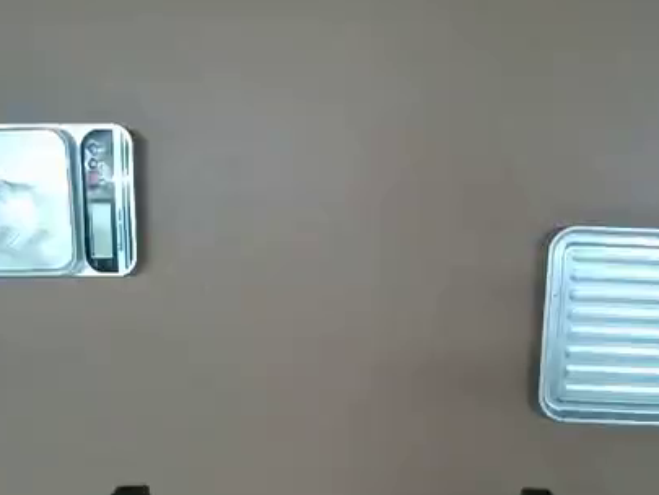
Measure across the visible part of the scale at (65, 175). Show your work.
Actual size ≈ 14.6 cm
Edge pixels: (27, 125), (29, 275)
Apparent size = √((29 - 27)² + (275 - 125)²) = 150 px
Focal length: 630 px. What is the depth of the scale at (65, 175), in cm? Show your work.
Distance = focal length · actual size / apparent size = 630 · 14.6 / 150 = 61.3 cm
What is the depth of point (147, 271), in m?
0.64
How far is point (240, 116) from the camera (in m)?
0.62
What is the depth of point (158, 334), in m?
0.65
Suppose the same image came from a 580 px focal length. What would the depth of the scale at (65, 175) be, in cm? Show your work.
Distance = focal length · actual size / apparent size = 580 · 14.6 / 150 = 56.5 cm
